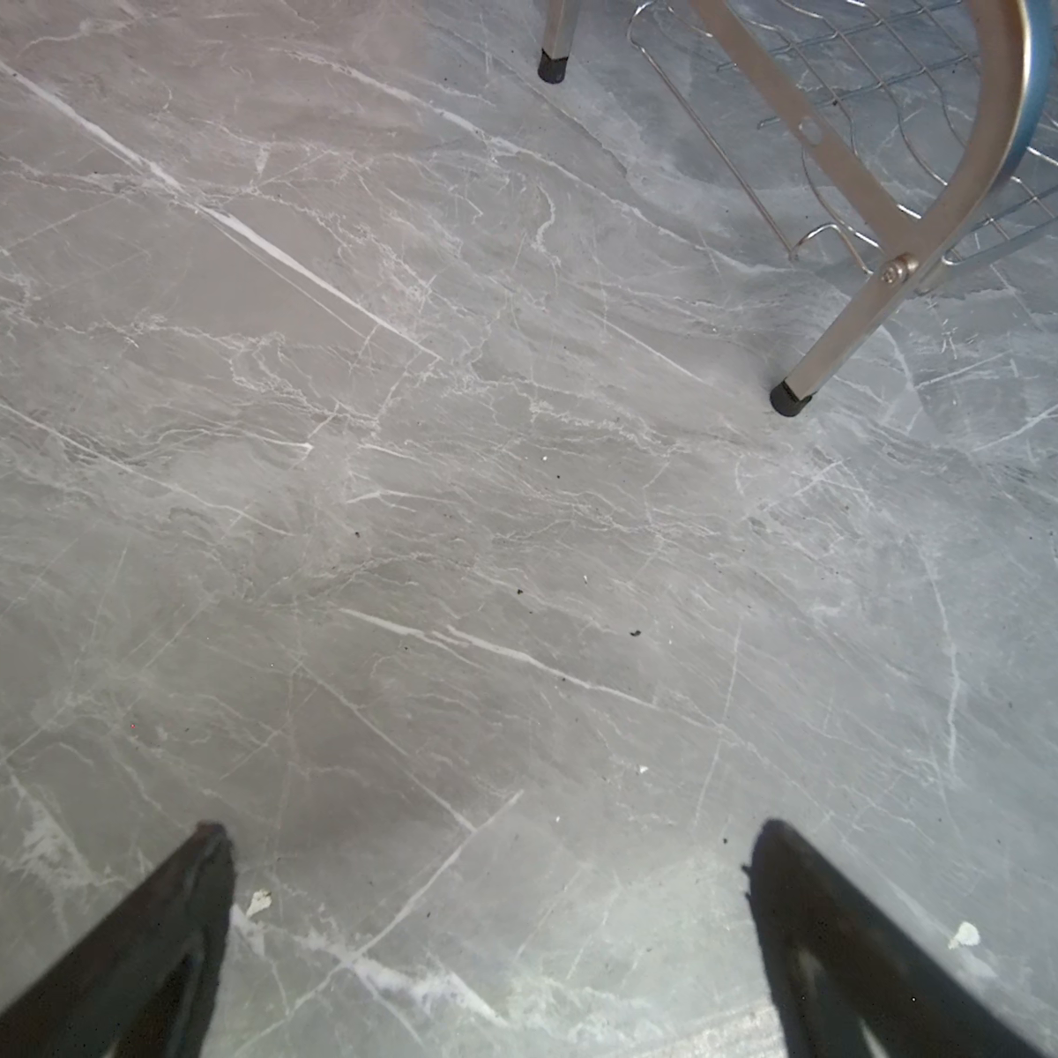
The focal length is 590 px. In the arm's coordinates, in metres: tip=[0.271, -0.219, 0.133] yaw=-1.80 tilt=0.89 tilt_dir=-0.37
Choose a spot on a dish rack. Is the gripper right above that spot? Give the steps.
Dish rack: pixel (999, 119)
Spot straight below the gripper: (443, 822)
Offset right in the picture ≈ 0.144 m
Offset up in the picture ≈ 0.174 m
Picture right, in the arm's axes = (cos(yaw), sin(yaw)) = (cos(-1.80), sin(-1.80)) = (-0.227, -0.974)
Picture up, in the arm's axes = (-sin(yaw), cos(yaw)) = (0.974, -0.227)
Move = offset right × picture right + offset up × picture up = 0.144 × (-0.227, -0.974) + 0.174 × (0.974, -0.227) = (0.137, -0.180) m
Goal = tip + move = (0.271, -0.219) + (0.137, -0.180) = (0.408, -0.399) m
Distance to move = √(0.137² + (-0.180)²) = 0.226 m
Lined up (within 0.02 m)? 0.226 ≥ 0.02, so no
